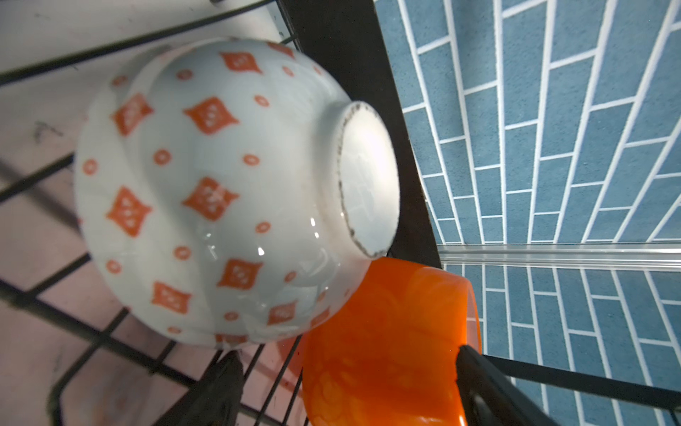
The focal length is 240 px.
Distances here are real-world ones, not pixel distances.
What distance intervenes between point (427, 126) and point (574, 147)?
0.185 m

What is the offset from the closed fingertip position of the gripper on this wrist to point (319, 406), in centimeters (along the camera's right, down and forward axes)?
(-1.3, 4.0, 3.2)

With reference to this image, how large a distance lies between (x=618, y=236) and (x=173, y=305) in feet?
2.049

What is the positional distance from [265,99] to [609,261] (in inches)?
24.33

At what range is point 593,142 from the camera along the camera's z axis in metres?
0.300

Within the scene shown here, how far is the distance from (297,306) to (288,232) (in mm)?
23

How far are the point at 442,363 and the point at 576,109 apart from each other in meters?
0.332

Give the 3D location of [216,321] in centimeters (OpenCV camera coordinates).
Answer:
(-3.6, 2.5, 6.6)

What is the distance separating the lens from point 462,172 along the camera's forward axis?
15.43 inches

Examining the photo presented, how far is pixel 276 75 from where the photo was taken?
0.067 metres

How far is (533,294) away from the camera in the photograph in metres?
0.468

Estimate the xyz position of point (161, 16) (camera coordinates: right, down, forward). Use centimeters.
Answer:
(-8.0, -8.4, 10.4)

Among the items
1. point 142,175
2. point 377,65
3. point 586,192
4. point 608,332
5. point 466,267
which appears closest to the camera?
point 142,175

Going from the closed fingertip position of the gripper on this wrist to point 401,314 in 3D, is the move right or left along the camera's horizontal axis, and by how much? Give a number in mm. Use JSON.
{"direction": "right", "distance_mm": 30}

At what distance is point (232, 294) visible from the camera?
6.2 cm

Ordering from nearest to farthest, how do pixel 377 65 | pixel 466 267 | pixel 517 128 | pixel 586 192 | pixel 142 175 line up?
pixel 142 175 < pixel 377 65 < pixel 517 128 < pixel 586 192 < pixel 466 267

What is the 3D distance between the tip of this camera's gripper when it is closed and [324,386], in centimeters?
4.4

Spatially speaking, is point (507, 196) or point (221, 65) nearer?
point (221, 65)

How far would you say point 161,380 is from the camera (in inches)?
3.78

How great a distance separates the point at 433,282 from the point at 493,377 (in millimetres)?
65

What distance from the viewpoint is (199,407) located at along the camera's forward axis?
0.219 ft

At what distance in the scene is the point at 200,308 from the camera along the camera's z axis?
0.063 m

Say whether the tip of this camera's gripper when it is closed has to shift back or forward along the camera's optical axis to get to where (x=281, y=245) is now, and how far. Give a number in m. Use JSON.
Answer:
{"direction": "back", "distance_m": 0.033}

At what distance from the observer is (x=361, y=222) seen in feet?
0.237

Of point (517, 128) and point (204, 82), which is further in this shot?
point (517, 128)

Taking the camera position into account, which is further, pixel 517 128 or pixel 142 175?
pixel 517 128

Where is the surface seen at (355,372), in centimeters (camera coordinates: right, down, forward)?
(0.4, 7.1, 12.2)
